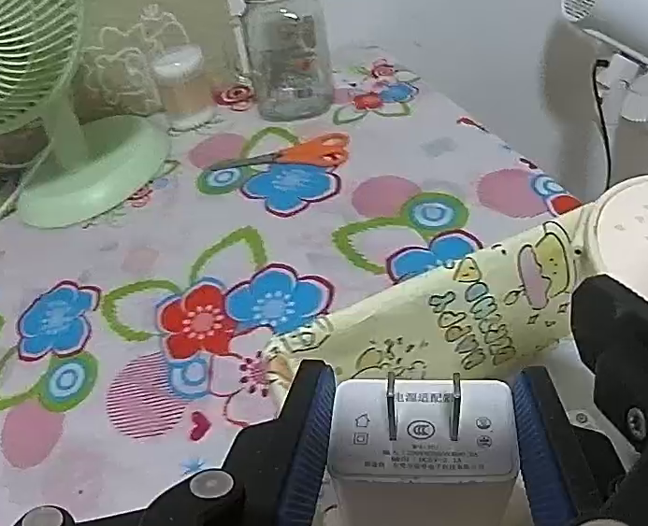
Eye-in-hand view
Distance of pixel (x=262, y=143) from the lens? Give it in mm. 534
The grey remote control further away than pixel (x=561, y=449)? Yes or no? not in the image
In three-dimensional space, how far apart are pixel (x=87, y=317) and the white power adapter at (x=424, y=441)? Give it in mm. 342
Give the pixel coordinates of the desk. (x=57, y=324)
